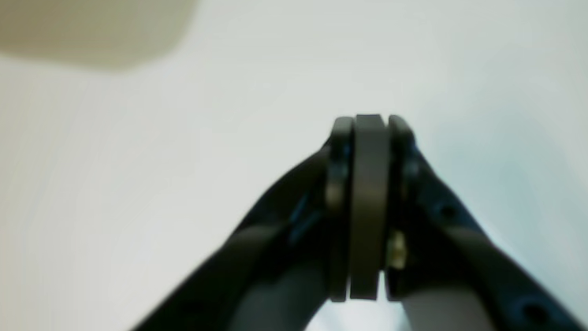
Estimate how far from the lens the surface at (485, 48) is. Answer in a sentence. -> I'd estimate 27.9 centimeters.
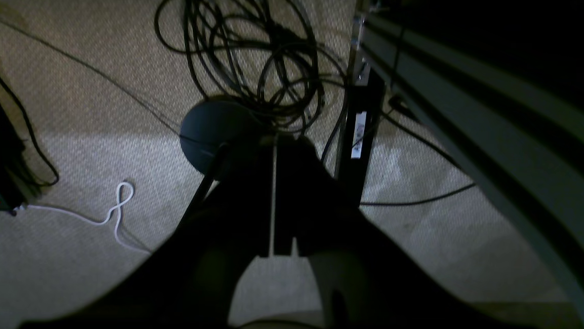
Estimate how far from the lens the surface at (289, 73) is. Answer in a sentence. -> I'd estimate 45.0 centimeters.
